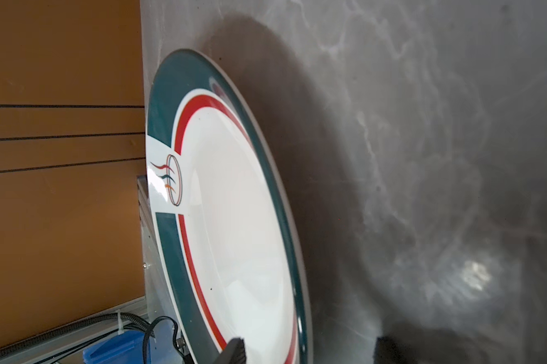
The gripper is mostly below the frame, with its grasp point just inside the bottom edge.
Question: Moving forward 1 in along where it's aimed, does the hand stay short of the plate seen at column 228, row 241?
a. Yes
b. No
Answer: a.

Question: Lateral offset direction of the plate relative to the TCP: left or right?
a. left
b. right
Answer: a.

